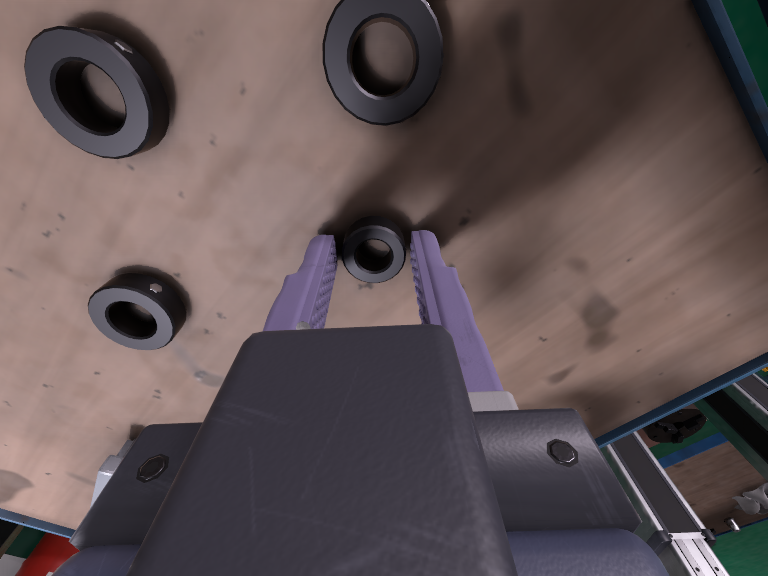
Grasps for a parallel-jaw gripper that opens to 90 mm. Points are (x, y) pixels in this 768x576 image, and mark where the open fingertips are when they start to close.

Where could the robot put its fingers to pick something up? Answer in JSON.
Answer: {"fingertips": [[84, 267], [196, 341]]}

